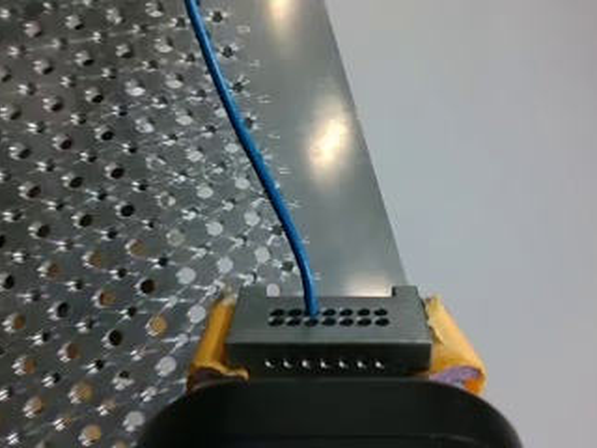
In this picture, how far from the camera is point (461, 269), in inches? Approx. 12.9 inches.
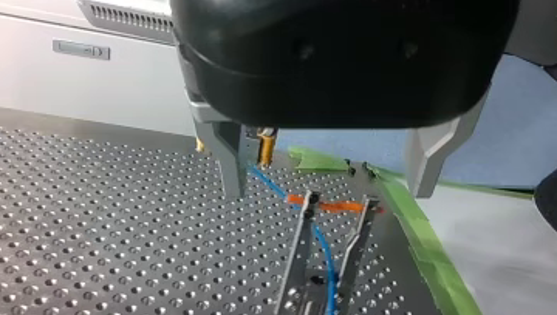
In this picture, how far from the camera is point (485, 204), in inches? Approx. 25.9 inches.
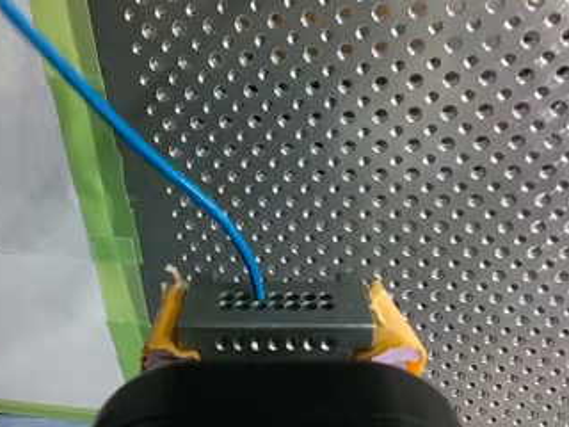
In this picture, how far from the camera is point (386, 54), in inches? Approx. 12.6 inches.
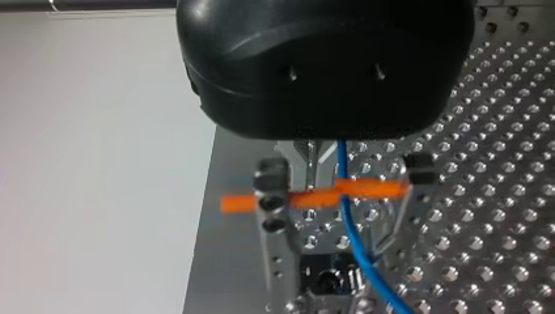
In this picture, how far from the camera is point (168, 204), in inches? Approx. 11.1 inches.
